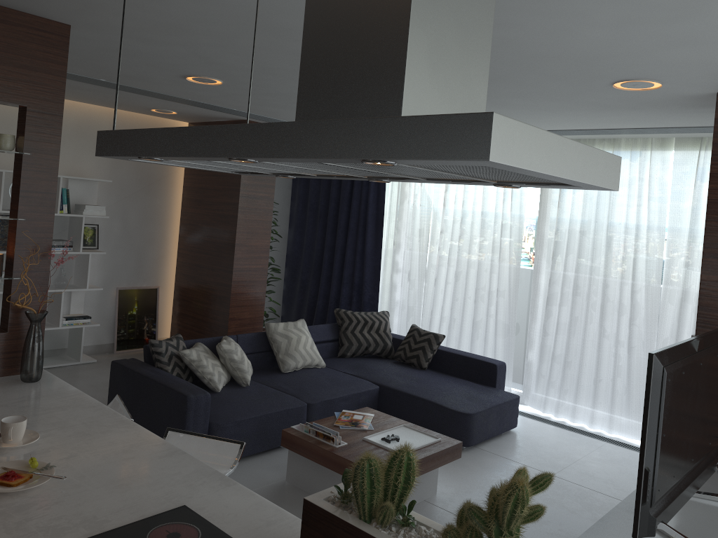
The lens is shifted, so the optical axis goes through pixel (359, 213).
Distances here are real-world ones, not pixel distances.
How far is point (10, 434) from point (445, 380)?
378cm

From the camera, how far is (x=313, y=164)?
113 cm

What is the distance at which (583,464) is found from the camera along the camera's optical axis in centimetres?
460

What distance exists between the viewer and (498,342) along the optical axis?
240 inches

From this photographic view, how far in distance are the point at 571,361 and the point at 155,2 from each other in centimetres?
461

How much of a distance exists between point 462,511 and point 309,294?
6.44 metres

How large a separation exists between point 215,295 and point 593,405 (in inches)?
148

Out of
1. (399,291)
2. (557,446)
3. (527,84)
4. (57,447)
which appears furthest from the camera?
(399,291)

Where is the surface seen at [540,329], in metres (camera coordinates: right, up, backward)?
(1.70, -1.09, -5.82)

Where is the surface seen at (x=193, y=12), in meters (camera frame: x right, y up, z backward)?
(-0.75, 0.91, -2.79)

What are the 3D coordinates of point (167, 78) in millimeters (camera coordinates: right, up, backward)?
(-1357, 964, -4398)

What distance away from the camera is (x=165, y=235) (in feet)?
22.9

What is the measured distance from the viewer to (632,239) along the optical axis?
531 centimetres

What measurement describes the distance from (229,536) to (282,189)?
21.1ft

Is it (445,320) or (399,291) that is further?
(399,291)

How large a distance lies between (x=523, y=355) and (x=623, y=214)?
1.69 metres

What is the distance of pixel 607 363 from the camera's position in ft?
17.7

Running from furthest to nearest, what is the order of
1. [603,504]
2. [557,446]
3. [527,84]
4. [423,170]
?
1. [557,446]
2. [603,504]
3. [527,84]
4. [423,170]

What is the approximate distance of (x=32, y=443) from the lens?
2298mm

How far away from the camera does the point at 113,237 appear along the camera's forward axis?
6.51 m

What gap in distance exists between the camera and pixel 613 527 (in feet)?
8.49

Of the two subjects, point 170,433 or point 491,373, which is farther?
point 491,373

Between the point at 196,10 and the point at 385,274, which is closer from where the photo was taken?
the point at 196,10
